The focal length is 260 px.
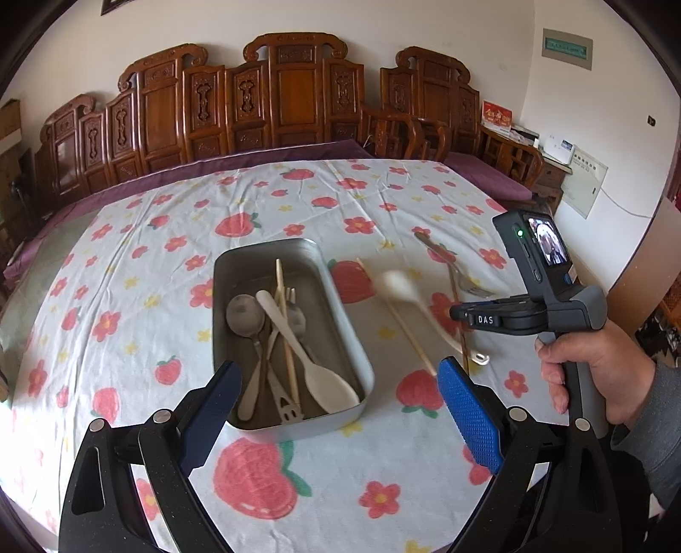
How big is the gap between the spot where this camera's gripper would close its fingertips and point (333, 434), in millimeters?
118

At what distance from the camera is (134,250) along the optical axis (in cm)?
36.4

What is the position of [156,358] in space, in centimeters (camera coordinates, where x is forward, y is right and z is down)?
(23.5, -20.6, 7.8)

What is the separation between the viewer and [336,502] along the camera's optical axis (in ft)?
0.53

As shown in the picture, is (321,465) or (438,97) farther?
(438,97)

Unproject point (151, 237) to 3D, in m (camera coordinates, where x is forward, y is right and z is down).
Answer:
(0.391, -0.354, -0.098)

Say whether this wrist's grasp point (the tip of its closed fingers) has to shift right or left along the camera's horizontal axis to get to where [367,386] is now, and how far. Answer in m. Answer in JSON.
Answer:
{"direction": "right", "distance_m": 0.023}

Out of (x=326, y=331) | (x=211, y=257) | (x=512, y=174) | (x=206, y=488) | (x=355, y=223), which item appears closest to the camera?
(x=206, y=488)

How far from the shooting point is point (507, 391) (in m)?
0.23

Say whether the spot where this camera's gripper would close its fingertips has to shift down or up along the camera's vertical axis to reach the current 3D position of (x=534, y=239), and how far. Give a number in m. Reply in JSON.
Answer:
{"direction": "up", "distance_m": 0.074}

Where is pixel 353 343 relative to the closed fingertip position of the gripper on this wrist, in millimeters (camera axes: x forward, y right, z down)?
(91, 12, 11)

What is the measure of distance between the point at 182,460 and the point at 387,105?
152.9cm

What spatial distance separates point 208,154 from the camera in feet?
3.45

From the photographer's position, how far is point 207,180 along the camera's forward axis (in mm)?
565

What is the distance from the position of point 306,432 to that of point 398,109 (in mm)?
1511

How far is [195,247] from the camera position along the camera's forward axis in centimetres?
37.2

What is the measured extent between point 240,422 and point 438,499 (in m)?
0.19

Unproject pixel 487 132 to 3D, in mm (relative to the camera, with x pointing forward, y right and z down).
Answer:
(1216, 916, -972)

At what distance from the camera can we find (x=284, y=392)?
217mm

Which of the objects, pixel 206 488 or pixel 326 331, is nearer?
pixel 206 488

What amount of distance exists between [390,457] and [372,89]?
1.53 meters

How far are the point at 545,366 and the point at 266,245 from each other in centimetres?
32.1

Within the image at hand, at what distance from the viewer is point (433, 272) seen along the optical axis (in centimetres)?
36.1

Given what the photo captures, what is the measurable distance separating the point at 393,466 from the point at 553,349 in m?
0.16

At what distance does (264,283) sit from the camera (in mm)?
322

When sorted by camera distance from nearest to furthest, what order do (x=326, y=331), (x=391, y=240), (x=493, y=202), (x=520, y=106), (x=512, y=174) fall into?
(x=326, y=331), (x=391, y=240), (x=493, y=202), (x=512, y=174), (x=520, y=106)
